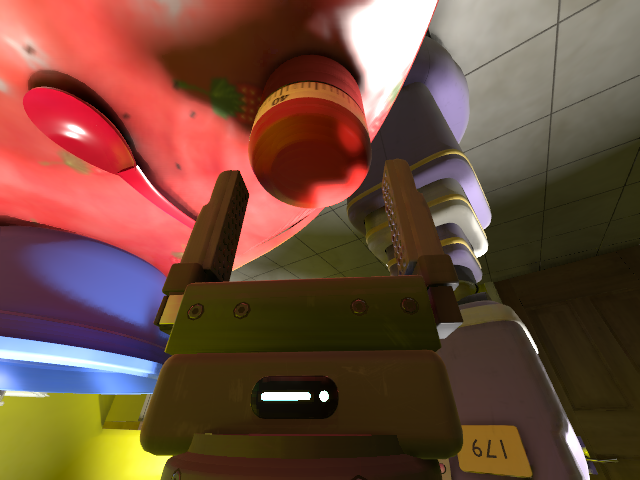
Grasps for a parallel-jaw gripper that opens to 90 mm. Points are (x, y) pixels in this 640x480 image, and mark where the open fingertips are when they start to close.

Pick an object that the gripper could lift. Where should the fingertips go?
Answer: [[43, 139], [156, 123]]

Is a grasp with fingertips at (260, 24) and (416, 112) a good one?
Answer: No

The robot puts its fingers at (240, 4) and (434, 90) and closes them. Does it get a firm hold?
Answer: No

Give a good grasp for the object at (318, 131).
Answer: [[235, 129], [386, 139]]

